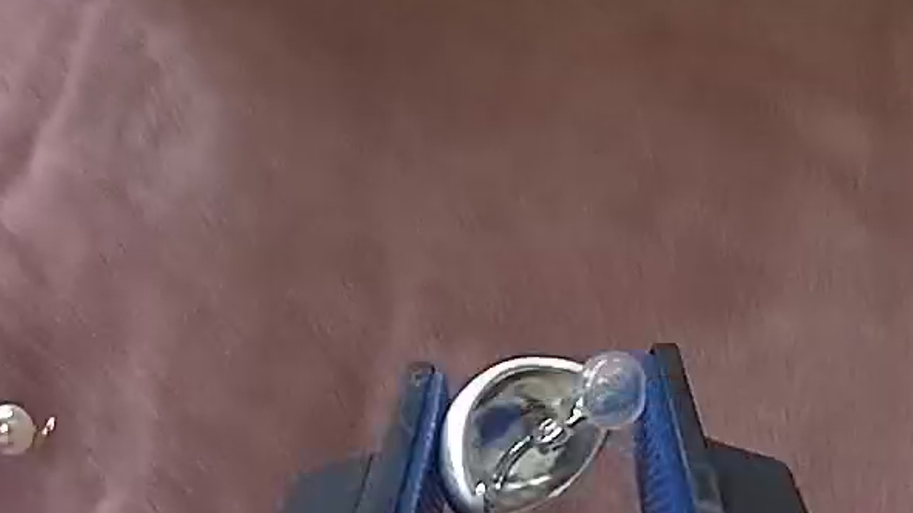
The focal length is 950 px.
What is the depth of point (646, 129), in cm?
22.4
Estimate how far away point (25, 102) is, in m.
0.28
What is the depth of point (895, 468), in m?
0.17
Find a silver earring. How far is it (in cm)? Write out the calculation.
Pixel: (524, 455)
Endpoints: (480, 373), (582, 475)
Size in pixels = √((582 - 480)² + (475 - 373)²) = 144 px
True size ≈ 1.8 cm
Depth = focal length × true size / size in pixels = 950 × 1.8 / 144 = 11.9 cm
